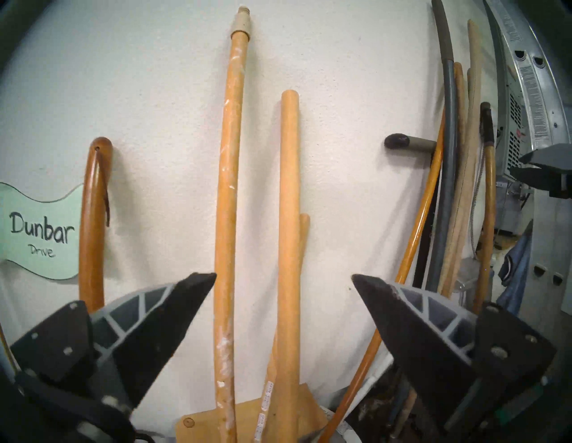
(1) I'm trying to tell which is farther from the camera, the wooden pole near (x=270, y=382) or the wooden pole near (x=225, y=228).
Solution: The wooden pole near (x=270, y=382) lies farther out.
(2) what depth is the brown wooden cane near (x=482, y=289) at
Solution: 59.6 cm or so.
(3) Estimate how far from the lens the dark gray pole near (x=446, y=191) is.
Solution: 48.7 cm or so.
